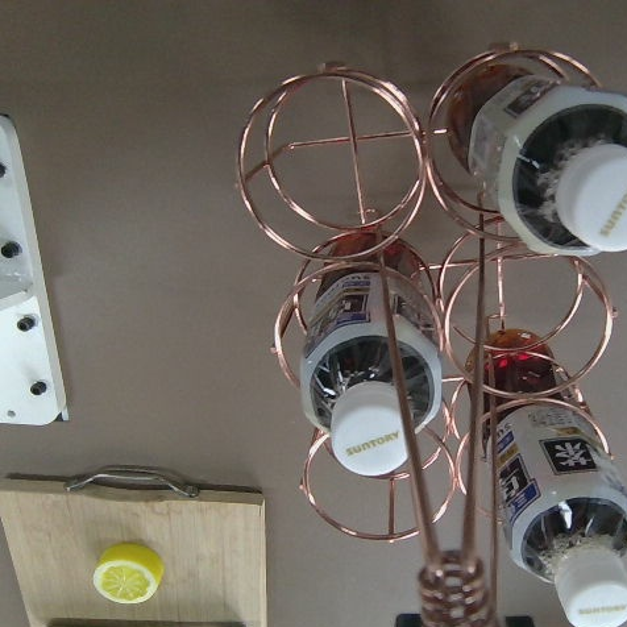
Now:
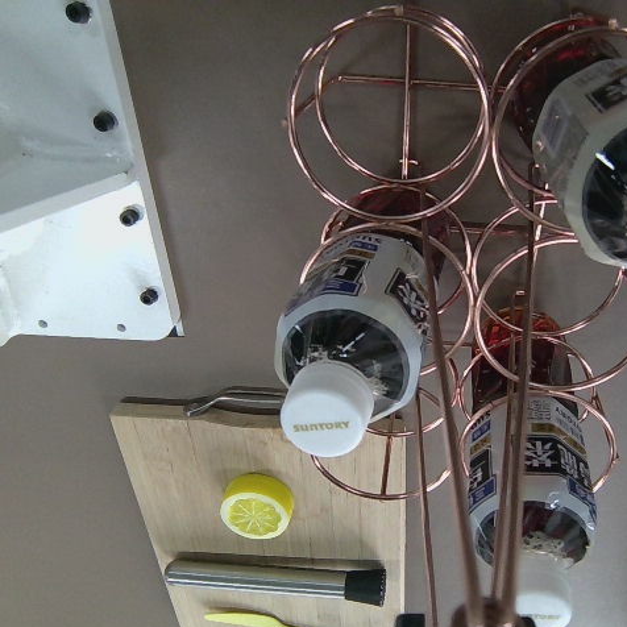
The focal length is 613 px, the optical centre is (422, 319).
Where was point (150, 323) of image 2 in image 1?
[38, 410]
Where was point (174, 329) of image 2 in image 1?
[60, 415]
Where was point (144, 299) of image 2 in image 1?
[34, 390]
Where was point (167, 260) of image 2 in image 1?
[58, 357]
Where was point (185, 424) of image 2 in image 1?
[64, 498]
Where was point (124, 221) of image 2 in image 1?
[21, 328]
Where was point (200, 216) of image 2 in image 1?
[89, 323]
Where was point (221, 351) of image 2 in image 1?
[102, 434]
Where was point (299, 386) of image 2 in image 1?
moved
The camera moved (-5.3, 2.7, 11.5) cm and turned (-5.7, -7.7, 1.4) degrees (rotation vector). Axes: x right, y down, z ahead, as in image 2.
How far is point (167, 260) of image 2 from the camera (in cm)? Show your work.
Same point in image 1: (58, 357)
Lens distortion: small
Without the rotation = (58, 357) rotated by (5.7, 7.7, -1.4) degrees = (163, 303)
Parallax in y = 303 - 260 = 43 px
Pixels from centre = 303 - 319 = -16 px
Depth = (focal length * move down - pixels from centre * move ahead) / parallax = (613 * 2.7 - (-16) * 11.5) / 43 = (1655.1 - (-184)) / 43 = 1839.1 / 43 = 42.8 cm
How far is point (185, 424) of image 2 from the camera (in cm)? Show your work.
Same point in image 1: (64, 498)
Lens distortion: small
Without the rotation = (64, 498) rotated by (5.7, 7.7, -1.4) degrees = (177, 431)
Parallax in x = 177 - 185 = -8 px, too small to triangulate
Depth ≈ 50.6 cm
